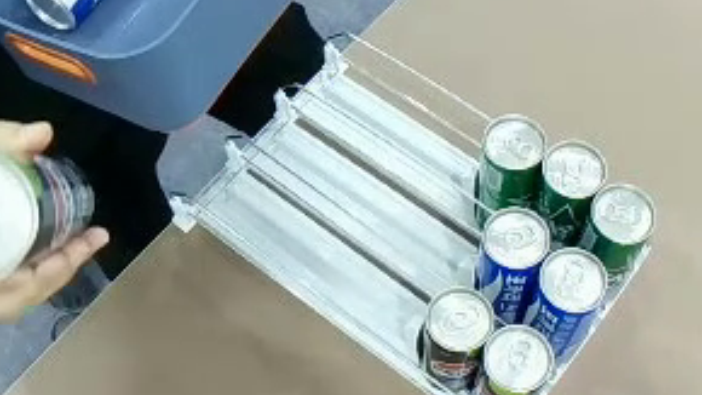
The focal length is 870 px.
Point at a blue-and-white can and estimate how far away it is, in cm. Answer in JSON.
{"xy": [572, 282], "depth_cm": 62.2}
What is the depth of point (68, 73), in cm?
58.5
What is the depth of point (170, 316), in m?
0.804
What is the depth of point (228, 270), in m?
0.817
